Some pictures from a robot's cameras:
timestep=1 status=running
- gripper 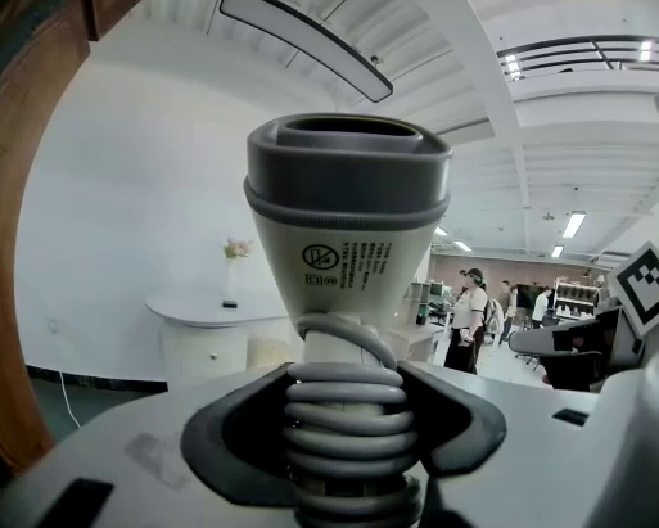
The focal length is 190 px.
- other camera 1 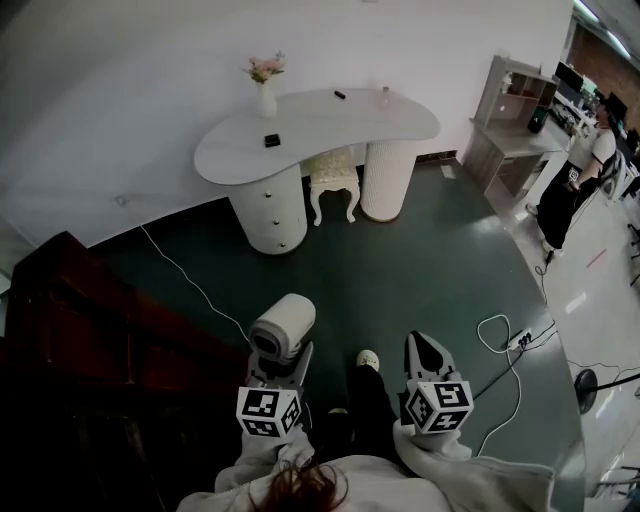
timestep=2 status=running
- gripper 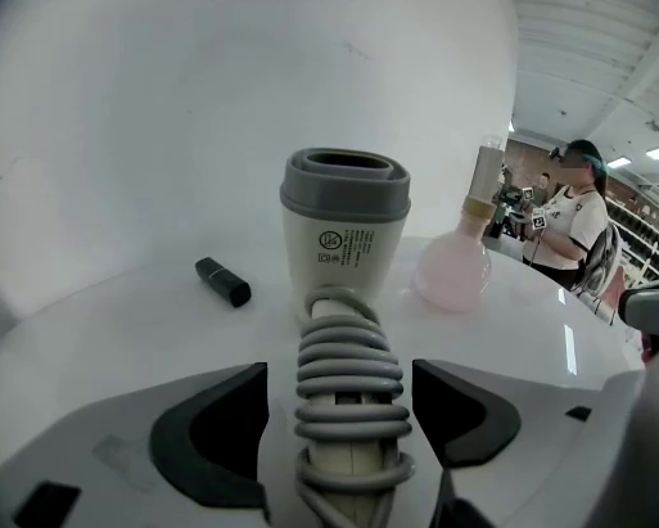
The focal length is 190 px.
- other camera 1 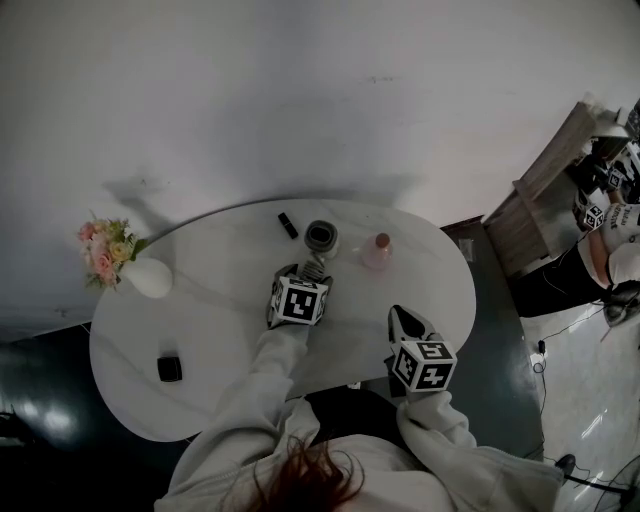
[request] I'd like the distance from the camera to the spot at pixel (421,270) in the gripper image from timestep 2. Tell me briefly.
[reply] 7.0 inches.
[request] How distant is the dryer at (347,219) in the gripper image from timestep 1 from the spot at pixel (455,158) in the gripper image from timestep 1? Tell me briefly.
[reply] Roughly 111.7 inches in a straight line.
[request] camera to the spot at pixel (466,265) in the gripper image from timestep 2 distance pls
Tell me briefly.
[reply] About 6.1 inches from the camera.
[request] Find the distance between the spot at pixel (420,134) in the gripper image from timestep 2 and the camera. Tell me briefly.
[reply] Depth: 17.4 inches.
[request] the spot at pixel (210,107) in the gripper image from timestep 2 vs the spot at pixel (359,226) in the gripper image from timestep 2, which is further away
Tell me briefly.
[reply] The more distant is the spot at pixel (210,107) in the gripper image from timestep 2.
